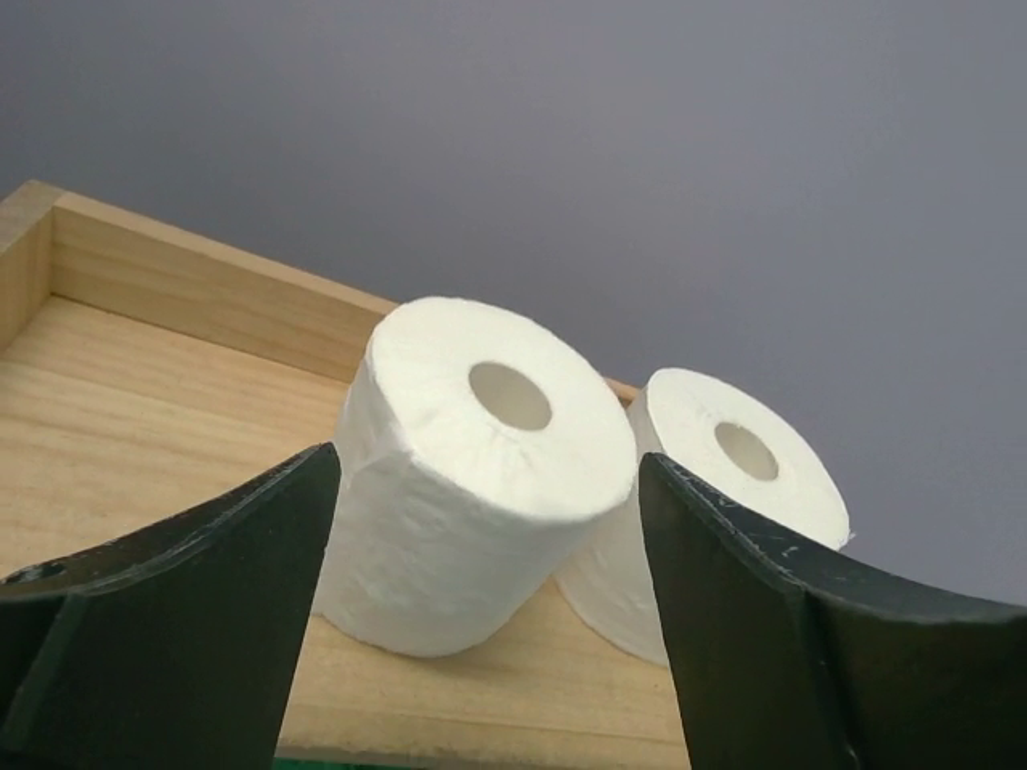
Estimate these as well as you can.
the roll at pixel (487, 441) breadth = 9.6 cm
